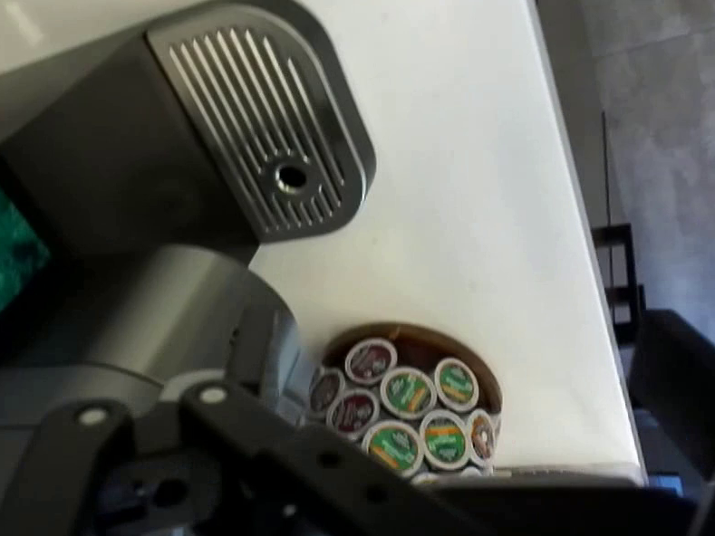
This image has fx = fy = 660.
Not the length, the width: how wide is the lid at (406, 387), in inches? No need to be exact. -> 2 inches.
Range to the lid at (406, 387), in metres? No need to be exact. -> 0.60 metres.
